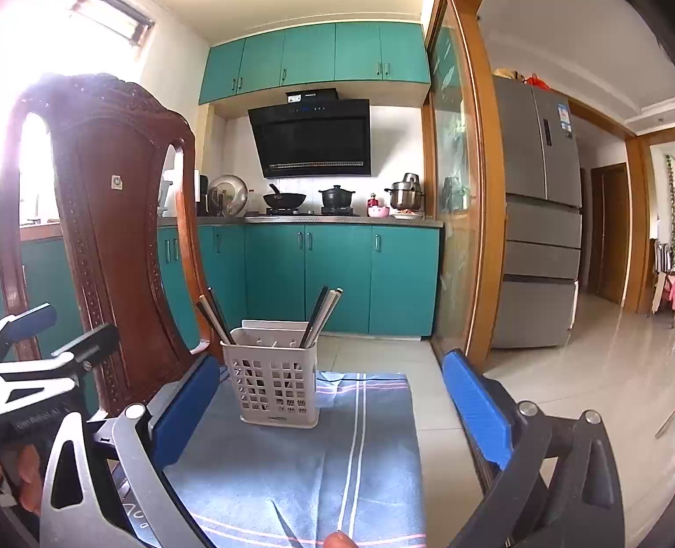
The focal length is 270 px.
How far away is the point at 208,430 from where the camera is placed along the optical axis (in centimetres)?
35.8

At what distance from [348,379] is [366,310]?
3.962 ft

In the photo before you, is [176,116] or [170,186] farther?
[170,186]

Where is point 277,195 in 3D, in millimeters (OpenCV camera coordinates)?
(-407, -535, 1753)

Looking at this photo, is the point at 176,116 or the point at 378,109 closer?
the point at 176,116

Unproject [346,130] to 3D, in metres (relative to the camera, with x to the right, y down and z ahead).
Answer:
(0.069, -1.039, 1.756)

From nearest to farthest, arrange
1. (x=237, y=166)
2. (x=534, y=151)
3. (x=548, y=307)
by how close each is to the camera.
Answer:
(x=534, y=151) → (x=548, y=307) → (x=237, y=166)

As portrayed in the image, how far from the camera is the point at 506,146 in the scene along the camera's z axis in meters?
1.268

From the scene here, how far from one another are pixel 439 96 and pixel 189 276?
180.3 centimetres

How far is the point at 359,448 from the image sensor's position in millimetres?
345

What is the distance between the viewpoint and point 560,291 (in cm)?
134.1

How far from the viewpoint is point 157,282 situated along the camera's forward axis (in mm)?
379

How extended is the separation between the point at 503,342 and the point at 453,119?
1.396m

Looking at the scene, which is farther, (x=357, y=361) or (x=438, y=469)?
(x=357, y=361)

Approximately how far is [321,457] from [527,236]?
5.351 feet

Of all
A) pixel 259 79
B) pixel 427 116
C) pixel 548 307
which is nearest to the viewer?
pixel 548 307

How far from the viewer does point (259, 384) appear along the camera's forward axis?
0.390 meters

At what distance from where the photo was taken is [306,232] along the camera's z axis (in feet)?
5.529

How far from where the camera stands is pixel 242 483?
0.266 m

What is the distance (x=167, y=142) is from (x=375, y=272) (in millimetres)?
1410

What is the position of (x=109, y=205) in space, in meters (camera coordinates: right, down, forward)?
(-0.339, -0.104, 0.286)

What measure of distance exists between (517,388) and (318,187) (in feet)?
6.338

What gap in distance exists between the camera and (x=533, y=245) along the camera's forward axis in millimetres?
1338
